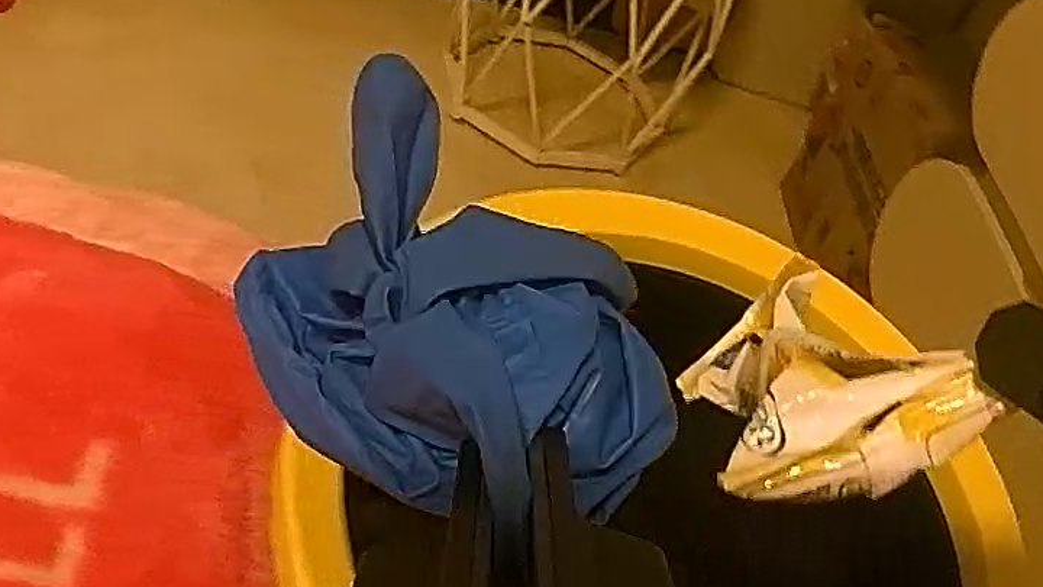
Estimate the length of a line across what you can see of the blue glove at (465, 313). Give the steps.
Physical size ~ 4.7 cm
Endpoints: (332, 457), (544, 228)
Size in the image = sqrt((544 - 332)**2 + (457 - 228)**2) = 312 px
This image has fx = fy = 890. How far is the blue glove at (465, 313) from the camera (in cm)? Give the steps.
Distance = focal length * physical size / size in the image = 890 * 4.7 / 312 = 13.4 cm
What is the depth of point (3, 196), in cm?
30.1
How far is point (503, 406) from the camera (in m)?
0.118
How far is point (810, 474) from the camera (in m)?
0.172
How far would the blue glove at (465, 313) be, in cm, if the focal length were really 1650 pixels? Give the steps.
Distance = focal length * physical size / size in the image = 1650 * 4.7 / 312 = 24.9 cm
